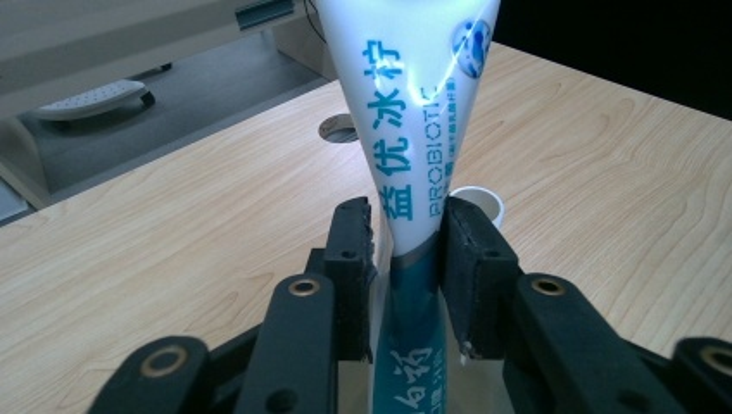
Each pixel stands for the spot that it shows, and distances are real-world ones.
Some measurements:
- straight-line distance pixel (572,18) to pixel (719,213): 879 mm
- pixel (527,147) behind pixel (408,123) (depth): 241 mm
- estimated depth of pixel (572,18): 937 mm
- pixel (719,213) depth: 256 mm
- distance pixel (651,259) to pixel (361,344): 239 mm
- distance camera to pixel (361,344): 79 mm
